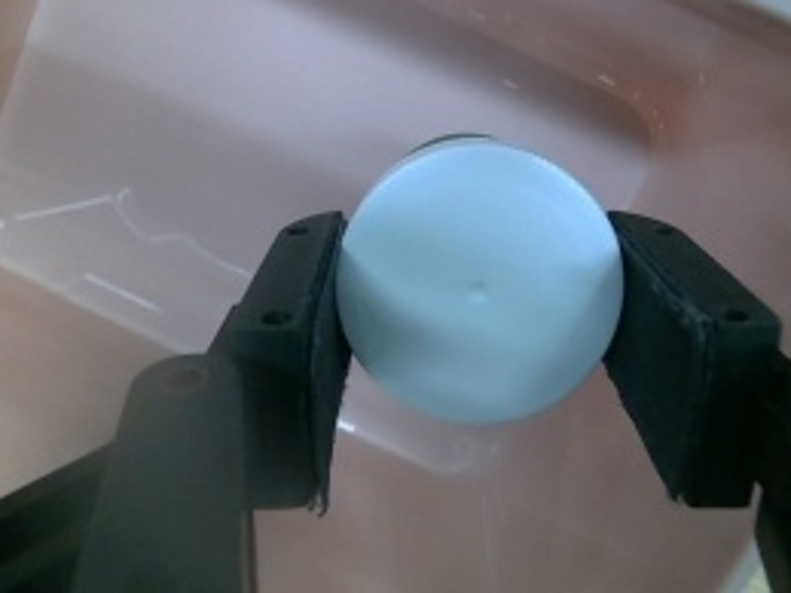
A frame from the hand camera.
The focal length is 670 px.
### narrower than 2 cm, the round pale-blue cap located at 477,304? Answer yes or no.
no

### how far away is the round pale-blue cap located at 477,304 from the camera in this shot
9.0 cm

